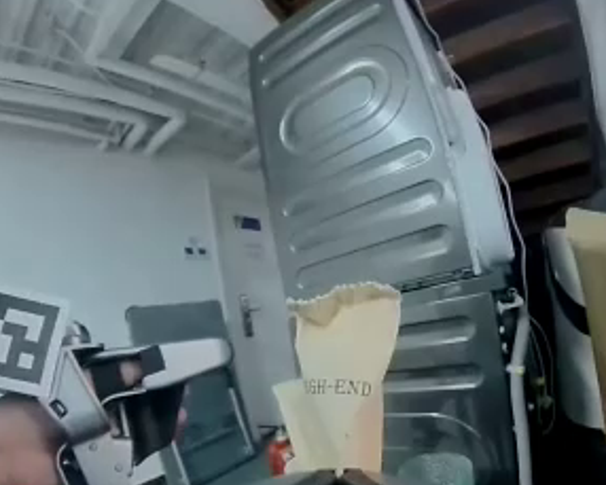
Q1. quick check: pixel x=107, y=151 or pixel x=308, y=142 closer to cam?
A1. pixel x=308, y=142

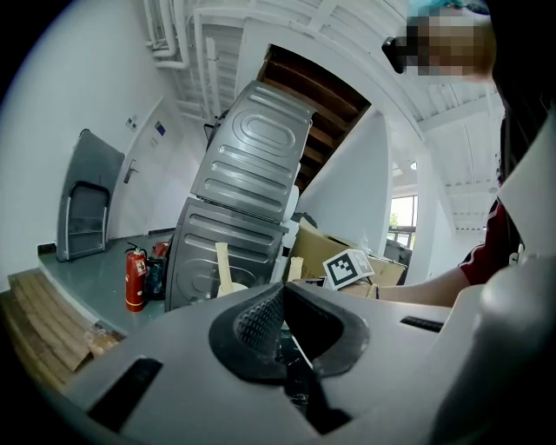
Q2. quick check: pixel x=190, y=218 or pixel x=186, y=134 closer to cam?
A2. pixel x=190, y=218

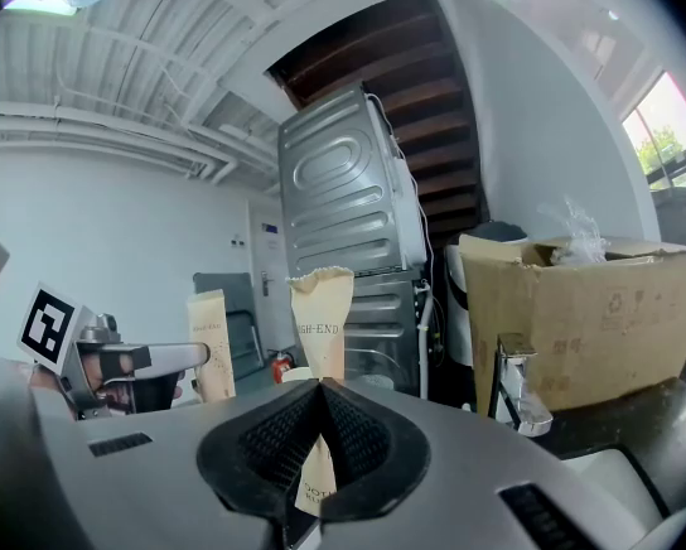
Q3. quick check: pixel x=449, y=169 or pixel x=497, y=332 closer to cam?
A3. pixel x=497, y=332

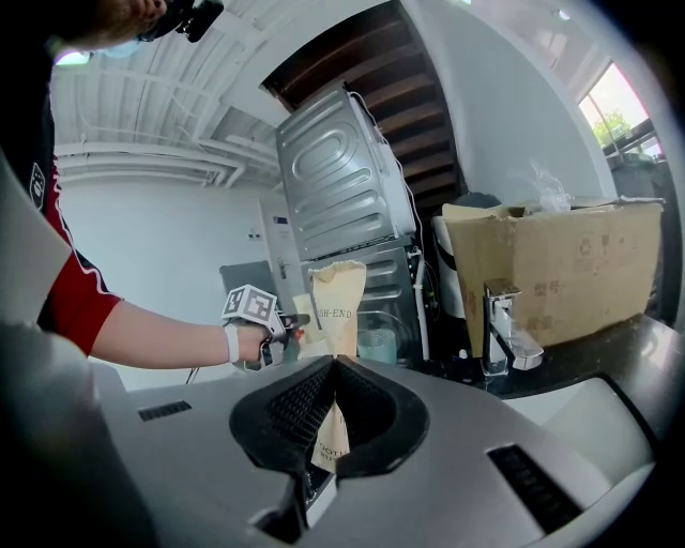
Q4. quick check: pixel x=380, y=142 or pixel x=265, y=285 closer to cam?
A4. pixel x=380, y=142

